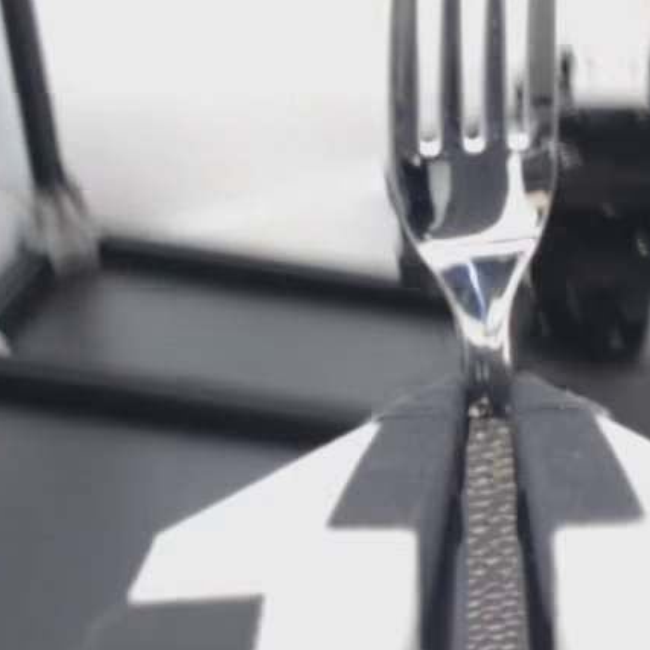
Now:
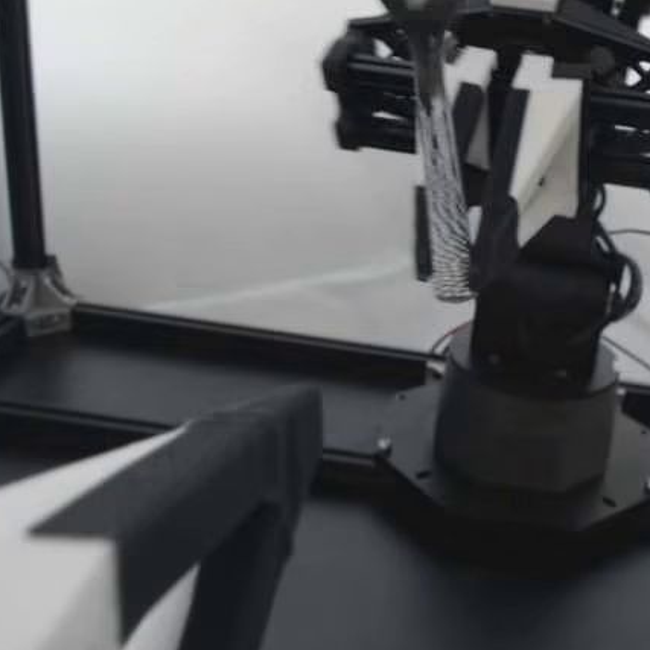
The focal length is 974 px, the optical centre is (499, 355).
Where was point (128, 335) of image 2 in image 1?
[159, 270]
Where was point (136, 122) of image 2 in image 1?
[152, 36]
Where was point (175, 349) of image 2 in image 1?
[208, 285]
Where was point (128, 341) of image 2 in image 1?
[159, 277]
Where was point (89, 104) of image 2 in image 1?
[100, 18]
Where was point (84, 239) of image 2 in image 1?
[106, 162]
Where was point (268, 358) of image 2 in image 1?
[304, 294]
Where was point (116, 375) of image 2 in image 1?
[149, 319]
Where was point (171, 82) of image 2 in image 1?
out of view
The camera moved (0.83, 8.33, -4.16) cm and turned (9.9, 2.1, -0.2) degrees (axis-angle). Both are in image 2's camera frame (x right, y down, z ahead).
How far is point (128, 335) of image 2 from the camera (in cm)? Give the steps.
In image 1: (159, 270)
Lens distortion: small
Without the rotation = (159, 270) rotated by (-9.9, -2.1, 0.2) degrees = (118, 437)
Disparity in y = 437 - 335 = 102 px
Pixels from centre = 437 - 355 = 82 px
Depth = (focal length * move down - pixels from centre * move ahead) / disparity = (974 * 8.33 - 82 * (-4.16)) / 102 = (8113.42 - (-341.12)) / 102 = 8454.54 / 102 = 82.9 cm
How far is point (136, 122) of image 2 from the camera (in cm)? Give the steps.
In image 1: (152, 36)
Lens distortion: small
Without the rotation = (152, 36) rotated by (-9.9, -2.1, 0.2) degrees = (127, 210)
Disparity in y = 210 - 122 = 88 px
Pixels from centre = 210 - 355 = -145 px
Depth = (focal length * move down - pixels from centre * move ahead) / disparity = (974 * 8.33 - (-145) * (-4.16)) / 88 = (8113.42 - 603.2) / 88 = 7510.22 / 88 = 85.3 cm
